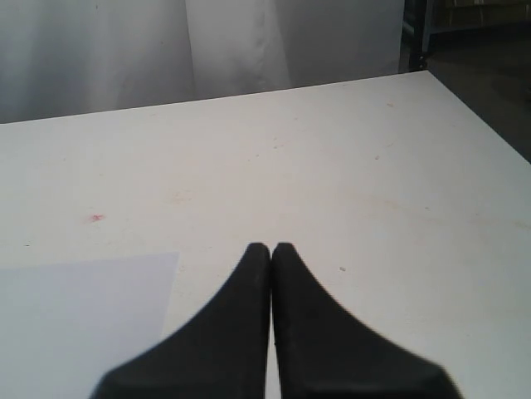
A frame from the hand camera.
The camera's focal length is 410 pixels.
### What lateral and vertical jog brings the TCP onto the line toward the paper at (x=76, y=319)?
left: 0.150 m, down: 0.145 m

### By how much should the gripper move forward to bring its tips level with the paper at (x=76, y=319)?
0.172 m

